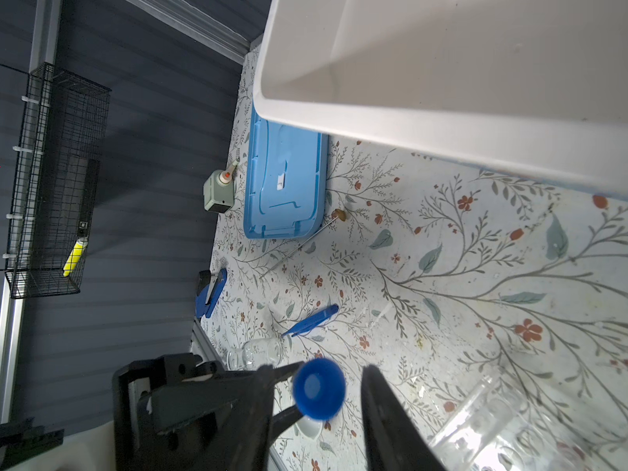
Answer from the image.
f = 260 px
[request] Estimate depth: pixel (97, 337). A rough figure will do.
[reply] 0.66 m
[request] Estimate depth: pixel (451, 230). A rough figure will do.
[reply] 0.25 m
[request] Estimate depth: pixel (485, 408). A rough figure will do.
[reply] 0.21 m
